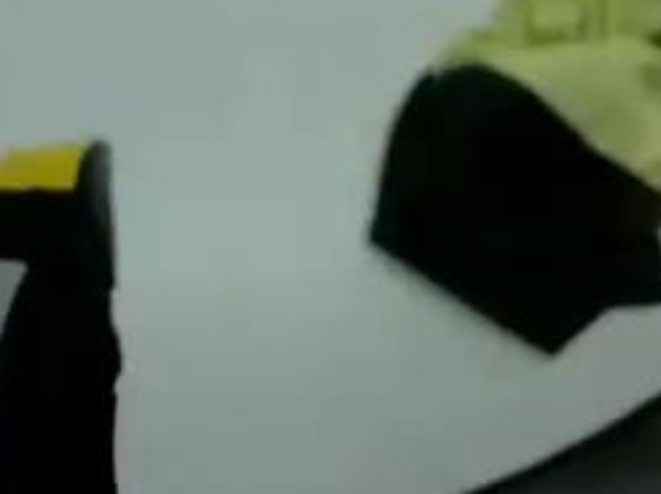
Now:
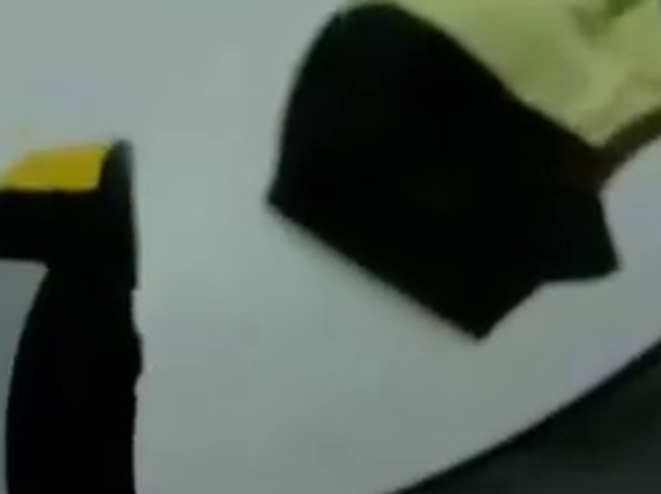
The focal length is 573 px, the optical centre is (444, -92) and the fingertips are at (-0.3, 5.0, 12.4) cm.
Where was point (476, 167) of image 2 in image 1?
[553, 209]
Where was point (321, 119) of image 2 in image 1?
[417, 168]
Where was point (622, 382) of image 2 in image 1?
out of view
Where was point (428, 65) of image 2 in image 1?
[513, 121]
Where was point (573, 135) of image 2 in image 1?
[637, 180]
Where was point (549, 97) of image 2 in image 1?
[618, 147]
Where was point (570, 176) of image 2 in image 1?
[633, 217]
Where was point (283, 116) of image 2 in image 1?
[379, 165]
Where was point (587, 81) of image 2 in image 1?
[651, 132]
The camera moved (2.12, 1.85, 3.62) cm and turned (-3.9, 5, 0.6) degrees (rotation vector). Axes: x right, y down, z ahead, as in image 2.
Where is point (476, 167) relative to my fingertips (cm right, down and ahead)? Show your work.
In image 1: (553, 209)
Lens distortion: too large to triangulate
Depth ≈ 27.1 cm
Right of the camera ≈ 1.7 cm
Down from the camera ≈ 13.2 cm
From the fingertips = (right, down, depth) − fingertips = (1.7, 13.2, 27.1) − (-0.3, 5.0, 12.4) = (2.0, 8.2, 14.7) cm
Would closing now pinch that exact spot? no
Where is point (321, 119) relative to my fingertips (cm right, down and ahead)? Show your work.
In image 1: (417, 168)
Lens distortion: too large to triangulate
Depth ≈ 25.9 cm
Right of the camera ≈ -5.9 cm
Down from the camera ≈ 10.2 cm
From the fingertips = (right, down, depth) − fingertips = (-5.9, 10.2, 25.9) − (-0.3, 5.0, 12.4) = (-5.6, 5.2, 13.5) cm
Would closing now pinch that exact spot? no
